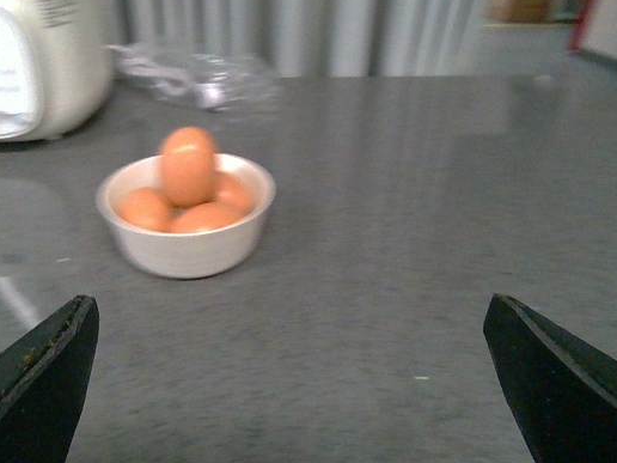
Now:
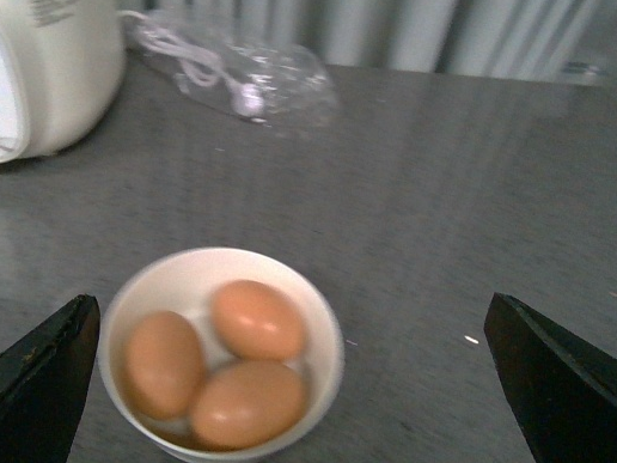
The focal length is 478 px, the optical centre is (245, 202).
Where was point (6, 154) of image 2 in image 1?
[24, 128]
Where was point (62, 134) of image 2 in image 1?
[66, 115]
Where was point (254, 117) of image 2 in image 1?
[216, 107]
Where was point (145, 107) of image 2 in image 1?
[129, 109]
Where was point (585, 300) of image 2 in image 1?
[474, 191]
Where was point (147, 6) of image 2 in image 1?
[127, 41]
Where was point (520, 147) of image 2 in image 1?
[432, 114]
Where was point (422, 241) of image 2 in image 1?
[350, 167]
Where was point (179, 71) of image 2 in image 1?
[156, 84]
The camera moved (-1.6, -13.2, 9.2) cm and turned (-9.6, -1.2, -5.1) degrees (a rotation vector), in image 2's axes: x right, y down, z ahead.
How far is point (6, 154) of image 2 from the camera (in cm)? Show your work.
In image 1: (24, 128)
Lens distortion: small
With the camera's turn undone = (24, 128) rotated by (9.6, 1.2, 5.1) degrees = (38, 24)
Disparity in y = 24 - 154 = -130 px
Pixels from centre = 24 - 202 = -178 px
Depth = (focal length * move down - pixels from centre * move ahead) / disparity = (478 * (-13.2) - (-178) * 9.2) / (-130) = (-6309.6 - (-1637.6)) / (-130) = -4672 / (-130) = 35.9 cm
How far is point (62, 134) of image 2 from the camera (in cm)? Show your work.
In image 1: (66, 115)
Lens distortion: small
With the camera's turn undone = (66, 115) rotated by (9.6, 1.2, 5.1) degrees = (81, 14)
Disparity in y = 14 - 134 = -120 px
Pixels from centre = 14 - 202 = -188 px
Depth = (focal length * move down - pixels from centre * move ahead) / disparity = (478 * (-13.2) - (-188) * 9.2) / (-120) = (-6309.6 - (-1729.6)) / (-120) = -4580 / (-120) = 38.2 cm
